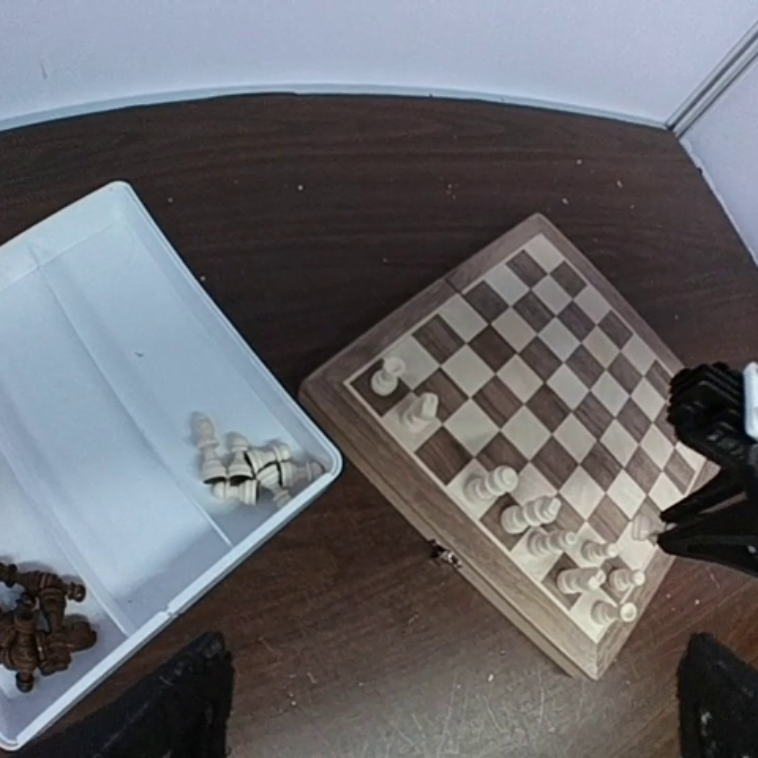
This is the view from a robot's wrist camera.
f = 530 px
Based on this wrist cam shot, is the chessboard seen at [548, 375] left of where the TCP is now? Yes or no?
Answer: No
How much farther forward along the gripper's pointing direction is the white tray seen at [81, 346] than the fingertips, in mm? Number only.
Answer: 222
From the fingertips, how far forward (along the gripper axis) is the chessboard, in mm? Number only.
Answer: 315
